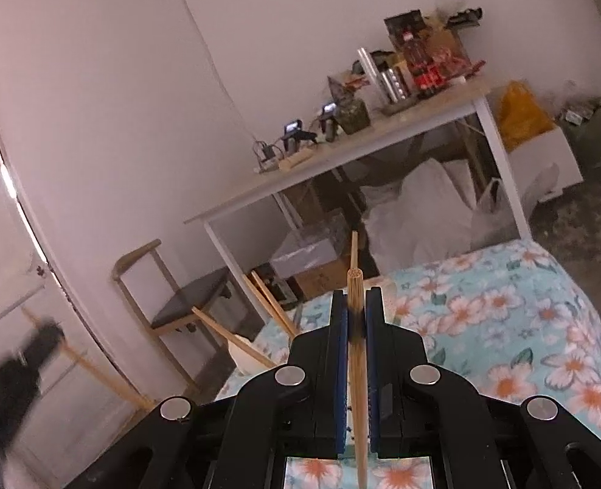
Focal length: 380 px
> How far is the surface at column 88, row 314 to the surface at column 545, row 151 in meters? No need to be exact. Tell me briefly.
I'd say 2.3 m.
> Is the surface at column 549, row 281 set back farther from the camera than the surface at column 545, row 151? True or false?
False.
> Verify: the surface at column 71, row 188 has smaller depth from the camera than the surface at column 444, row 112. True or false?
False.
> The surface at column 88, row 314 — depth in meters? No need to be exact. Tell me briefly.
That's 1.6 m.
